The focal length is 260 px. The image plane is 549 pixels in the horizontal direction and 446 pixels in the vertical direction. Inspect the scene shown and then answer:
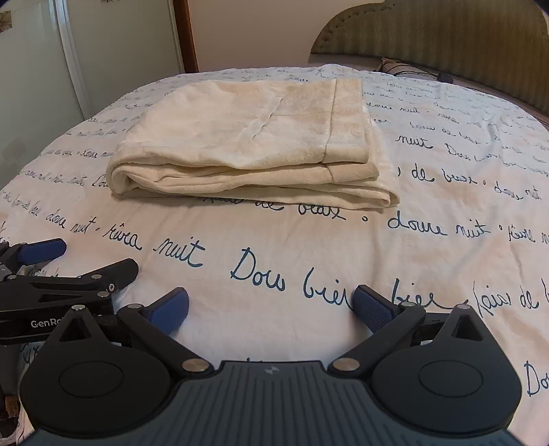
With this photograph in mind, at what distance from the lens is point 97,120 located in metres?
0.43

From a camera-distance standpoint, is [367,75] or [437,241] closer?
[437,241]

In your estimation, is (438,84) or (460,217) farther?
(438,84)

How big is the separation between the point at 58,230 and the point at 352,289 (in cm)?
28.2

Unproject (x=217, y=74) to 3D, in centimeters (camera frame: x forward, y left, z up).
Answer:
(60.6, 15.5, 43.3)

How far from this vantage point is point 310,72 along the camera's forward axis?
0.54m

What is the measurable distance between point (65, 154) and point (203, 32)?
137.5 centimetres

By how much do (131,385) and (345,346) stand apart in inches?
4.24

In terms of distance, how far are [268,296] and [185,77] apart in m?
0.76

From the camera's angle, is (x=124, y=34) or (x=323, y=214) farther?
(x=124, y=34)

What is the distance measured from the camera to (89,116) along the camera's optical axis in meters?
0.76

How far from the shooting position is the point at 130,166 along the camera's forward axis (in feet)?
0.63

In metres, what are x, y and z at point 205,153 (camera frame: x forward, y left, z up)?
(0.189, 0.053, 0.060)

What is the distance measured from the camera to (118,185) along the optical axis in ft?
0.71

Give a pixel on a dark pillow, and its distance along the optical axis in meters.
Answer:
(398,67), 0.891 meters

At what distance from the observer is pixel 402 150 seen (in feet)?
0.79

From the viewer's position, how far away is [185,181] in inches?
7.65

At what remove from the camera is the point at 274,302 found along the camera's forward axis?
0.471ft
